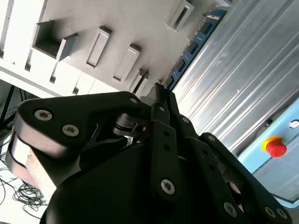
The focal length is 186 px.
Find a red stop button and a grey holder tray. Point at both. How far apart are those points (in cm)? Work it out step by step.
Red stop button: at (275, 147), depth ≈ 30.7 cm
Grey holder tray: at (117, 28), depth ≈ 25.4 cm
Gap in the image plane ≈ 31.0 cm
Depth gap = 30.7 − 25.4 = 5.3 cm
Total distance = √(gap in the image plane² + depth gap²) = √(31.0² + 5.3²) = 31.4 cm
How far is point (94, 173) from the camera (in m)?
0.07
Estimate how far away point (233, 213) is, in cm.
6.7
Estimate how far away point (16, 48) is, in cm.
27.2
